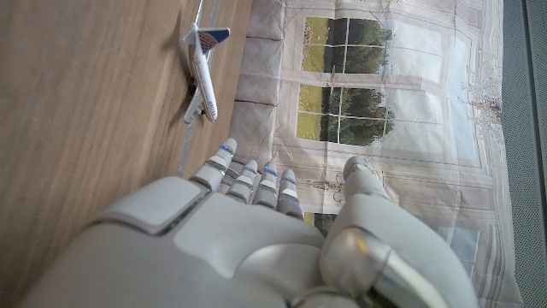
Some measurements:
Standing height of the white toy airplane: 1.6 inches
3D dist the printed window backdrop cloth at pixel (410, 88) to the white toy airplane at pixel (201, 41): 23.1 inches
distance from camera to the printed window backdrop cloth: 21.3 inches
